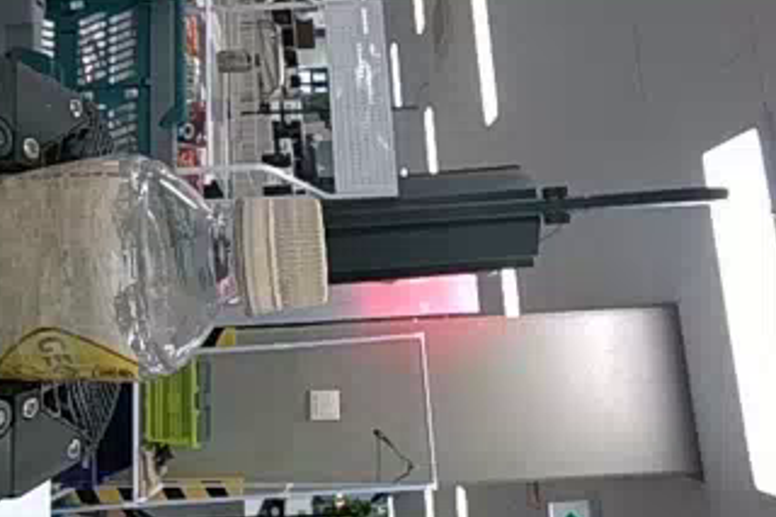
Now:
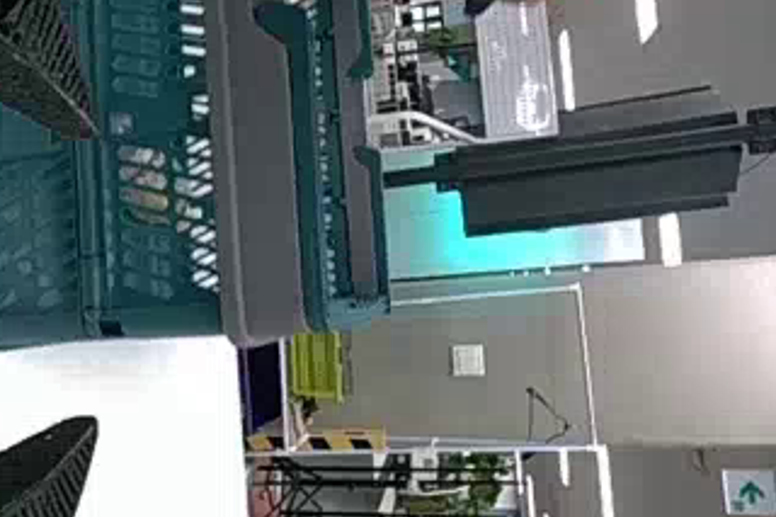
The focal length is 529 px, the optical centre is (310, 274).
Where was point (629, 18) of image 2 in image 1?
[476, 101]
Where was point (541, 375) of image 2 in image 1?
[390, 417]
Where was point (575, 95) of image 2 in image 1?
[438, 163]
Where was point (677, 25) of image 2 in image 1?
[514, 112]
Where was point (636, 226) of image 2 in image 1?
[475, 282]
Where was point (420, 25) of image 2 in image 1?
[308, 88]
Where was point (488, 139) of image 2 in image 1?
[336, 195]
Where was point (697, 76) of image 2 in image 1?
[527, 156]
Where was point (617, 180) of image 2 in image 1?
[445, 239]
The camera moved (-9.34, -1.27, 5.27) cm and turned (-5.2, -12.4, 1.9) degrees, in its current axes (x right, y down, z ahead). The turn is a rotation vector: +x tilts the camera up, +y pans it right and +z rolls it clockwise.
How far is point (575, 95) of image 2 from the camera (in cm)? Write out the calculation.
Same point in image 1: (438, 163)
Lens distortion: small
Without the rotation = (438, 163) rotated by (5.2, 12.4, -1.9) degrees = (568, 93)
Disparity in x = 568 - 575 = -7 px, too small to triangulate
Depth by eye ≈ 541.4 cm
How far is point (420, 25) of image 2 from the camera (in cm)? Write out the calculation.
Same point in image 1: (308, 88)
Lens distortion: small
Without the rotation = (308, 88) rotated by (5.2, 12.4, -1.9) degrees = (419, 25)
Disparity in x = 419 - 420 = -1 px, too small to triangulate
Depth by eye ≈ 886.8 cm
